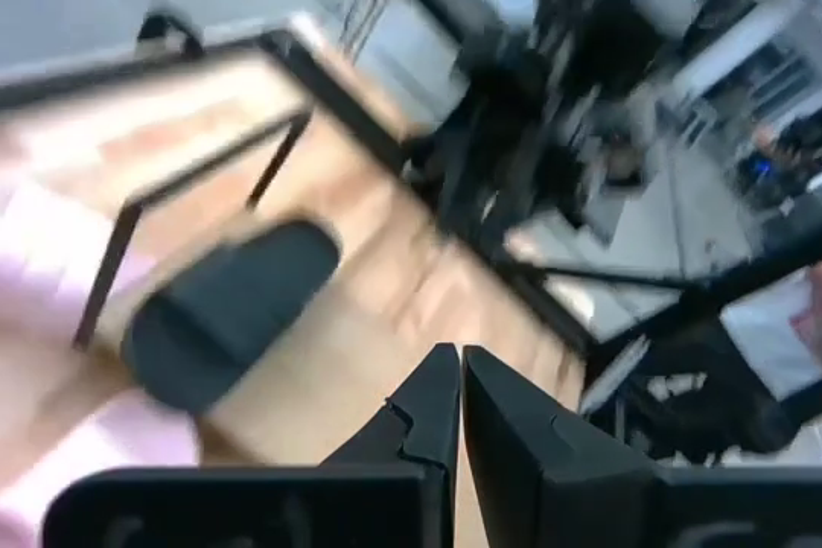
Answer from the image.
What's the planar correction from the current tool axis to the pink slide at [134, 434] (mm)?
Left by 210mm / down by 168mm

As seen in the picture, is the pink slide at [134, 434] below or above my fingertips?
Below

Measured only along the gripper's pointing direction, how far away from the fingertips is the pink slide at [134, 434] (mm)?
191mm

